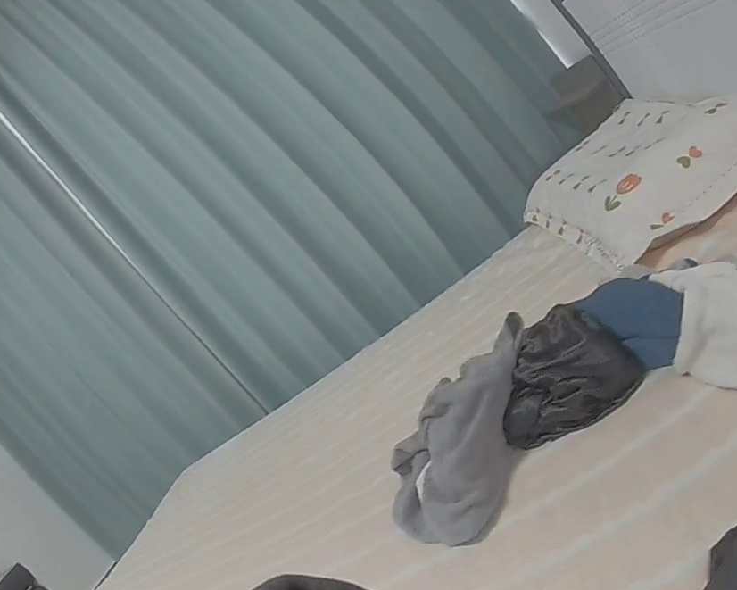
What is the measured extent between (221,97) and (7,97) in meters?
1.04

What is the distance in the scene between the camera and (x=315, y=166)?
1652 millimetres

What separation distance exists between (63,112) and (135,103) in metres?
0.35

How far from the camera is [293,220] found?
1.71 m

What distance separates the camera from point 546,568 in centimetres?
38.3

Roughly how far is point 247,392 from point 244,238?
65.4cm

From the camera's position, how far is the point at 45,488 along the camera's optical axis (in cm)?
218.8

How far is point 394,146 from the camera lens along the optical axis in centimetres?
162.6

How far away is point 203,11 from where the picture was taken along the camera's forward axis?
1.51m

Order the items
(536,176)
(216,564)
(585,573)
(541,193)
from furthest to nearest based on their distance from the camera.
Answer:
(536,176) → (541,193) → (216,564) → (585,573)

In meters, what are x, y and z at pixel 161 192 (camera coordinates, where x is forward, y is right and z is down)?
(1.694, -0.788, -0.427)

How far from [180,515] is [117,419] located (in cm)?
107.3

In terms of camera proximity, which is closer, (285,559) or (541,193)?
(285,559)

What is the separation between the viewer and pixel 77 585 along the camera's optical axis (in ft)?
6.61

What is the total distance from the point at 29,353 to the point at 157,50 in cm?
160.4

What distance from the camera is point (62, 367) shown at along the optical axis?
1.93m

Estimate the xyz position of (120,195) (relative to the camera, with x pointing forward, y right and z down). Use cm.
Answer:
(170.1, -97.4, -43.7)

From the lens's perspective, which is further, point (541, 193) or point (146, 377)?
point (146, 377)

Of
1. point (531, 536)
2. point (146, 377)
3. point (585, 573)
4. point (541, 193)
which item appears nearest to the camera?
point (585, 573)

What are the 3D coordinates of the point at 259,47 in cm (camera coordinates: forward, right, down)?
(154.9, -33.9, -88.6)

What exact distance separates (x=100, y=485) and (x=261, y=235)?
5.656ft

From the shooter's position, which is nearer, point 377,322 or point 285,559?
point 285,559

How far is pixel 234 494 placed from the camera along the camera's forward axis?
1.05 m
